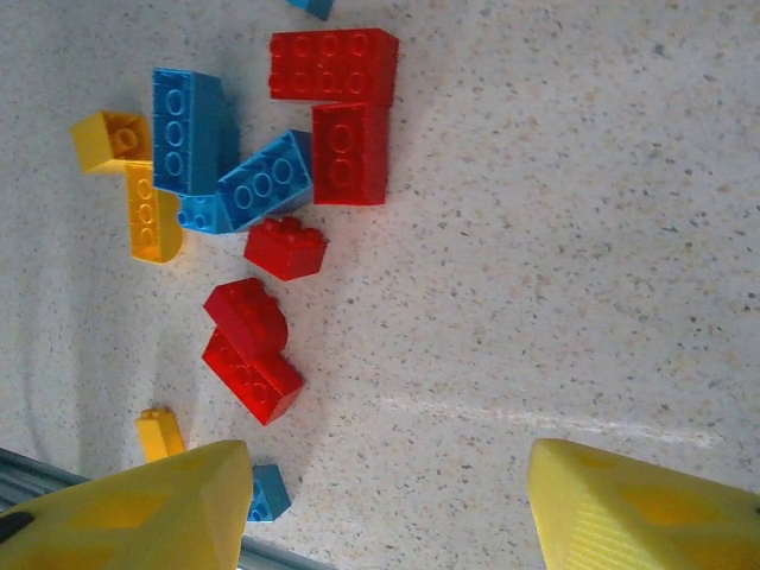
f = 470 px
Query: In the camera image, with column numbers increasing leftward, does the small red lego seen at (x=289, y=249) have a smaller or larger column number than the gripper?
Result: larger
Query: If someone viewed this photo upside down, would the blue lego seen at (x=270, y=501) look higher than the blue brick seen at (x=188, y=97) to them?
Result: yes
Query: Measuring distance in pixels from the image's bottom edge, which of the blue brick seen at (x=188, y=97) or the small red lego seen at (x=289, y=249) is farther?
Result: the blue brick
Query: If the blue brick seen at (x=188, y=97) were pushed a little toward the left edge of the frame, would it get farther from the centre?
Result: yes
